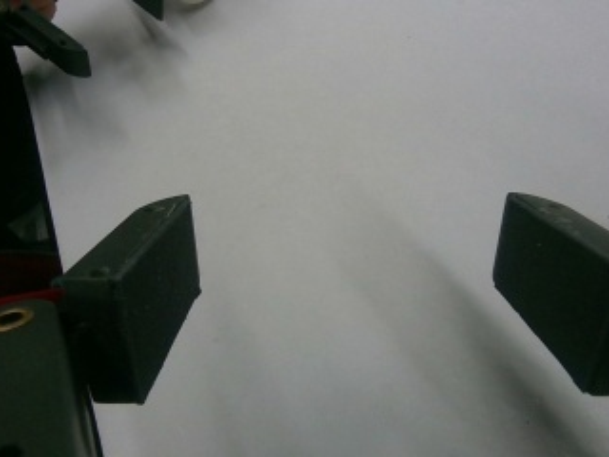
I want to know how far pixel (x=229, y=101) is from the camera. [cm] The depth is 24.1 cm.
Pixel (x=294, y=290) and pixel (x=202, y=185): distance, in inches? Around 3.3 in.
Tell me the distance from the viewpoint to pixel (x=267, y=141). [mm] It's roughly 210 mm from the lens.
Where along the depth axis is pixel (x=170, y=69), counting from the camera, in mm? 289 mm from the camera.
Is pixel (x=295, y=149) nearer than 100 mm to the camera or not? No
